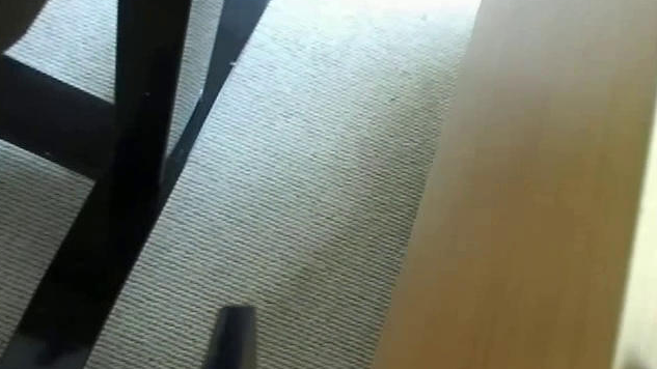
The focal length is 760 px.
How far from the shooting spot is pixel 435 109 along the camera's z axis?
1043 millimetres

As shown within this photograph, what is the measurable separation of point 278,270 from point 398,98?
0.302 m

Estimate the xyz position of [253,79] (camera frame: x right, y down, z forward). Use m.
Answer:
(-0.096, -0.133, 0.988)

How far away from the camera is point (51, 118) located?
31.64 inches

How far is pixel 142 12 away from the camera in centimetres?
50.3

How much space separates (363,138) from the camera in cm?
99.2

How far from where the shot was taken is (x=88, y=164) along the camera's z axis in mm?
795

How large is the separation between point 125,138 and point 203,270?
257 mm

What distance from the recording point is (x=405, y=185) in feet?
3.213

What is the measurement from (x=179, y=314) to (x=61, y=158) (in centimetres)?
20.8

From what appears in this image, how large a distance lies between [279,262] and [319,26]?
0.349 meters

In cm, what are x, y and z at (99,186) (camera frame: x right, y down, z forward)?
(-22.0, 0.2, 72.7)

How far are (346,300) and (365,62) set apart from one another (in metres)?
0.339

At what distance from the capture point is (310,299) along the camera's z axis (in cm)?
87.7

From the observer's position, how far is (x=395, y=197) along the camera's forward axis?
0.968 m

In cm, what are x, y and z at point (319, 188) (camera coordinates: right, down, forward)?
(-1.2, 0.5, 94.6)

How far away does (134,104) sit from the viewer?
0.596 meters
